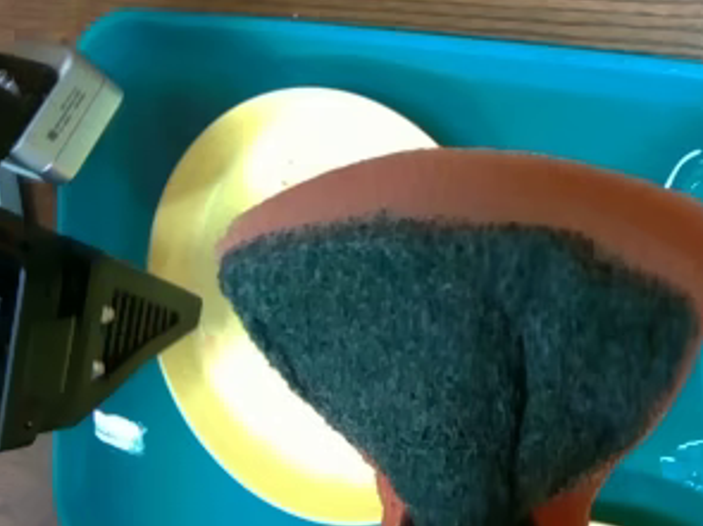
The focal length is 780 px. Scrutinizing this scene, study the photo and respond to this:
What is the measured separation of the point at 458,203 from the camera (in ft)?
0.273

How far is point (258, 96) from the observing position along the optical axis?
36.1cm

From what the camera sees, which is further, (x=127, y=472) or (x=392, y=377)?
(x=127, y=472)

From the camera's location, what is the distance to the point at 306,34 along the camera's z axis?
0.332m

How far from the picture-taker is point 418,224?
0.266ft

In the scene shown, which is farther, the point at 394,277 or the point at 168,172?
the point at 168,172

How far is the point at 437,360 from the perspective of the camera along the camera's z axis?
0.080 meters

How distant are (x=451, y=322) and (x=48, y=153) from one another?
0.223 m

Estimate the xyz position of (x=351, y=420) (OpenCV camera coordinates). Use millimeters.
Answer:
(0, 17, 85)

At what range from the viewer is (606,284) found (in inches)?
3.06

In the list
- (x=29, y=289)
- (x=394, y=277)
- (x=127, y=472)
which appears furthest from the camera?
(x=127, y=472)

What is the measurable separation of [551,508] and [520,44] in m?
0.239

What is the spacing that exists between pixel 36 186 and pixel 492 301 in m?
0.423

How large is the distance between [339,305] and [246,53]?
11.68 inches

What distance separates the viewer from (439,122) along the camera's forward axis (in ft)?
1.024

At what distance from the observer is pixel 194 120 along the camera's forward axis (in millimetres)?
384

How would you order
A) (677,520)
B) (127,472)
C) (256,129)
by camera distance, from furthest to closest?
(127,472)
(256,129)
(677,520)

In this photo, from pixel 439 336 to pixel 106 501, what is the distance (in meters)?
0.420

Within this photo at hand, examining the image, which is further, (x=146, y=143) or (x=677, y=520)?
(x=146, y=143)

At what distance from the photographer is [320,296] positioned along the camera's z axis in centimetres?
8.5

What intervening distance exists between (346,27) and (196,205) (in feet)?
0.376

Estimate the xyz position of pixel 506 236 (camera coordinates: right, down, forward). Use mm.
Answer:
(16, -3, 78)

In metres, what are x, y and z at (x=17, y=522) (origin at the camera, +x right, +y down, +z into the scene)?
(-0.201, 0.159, 0.506)
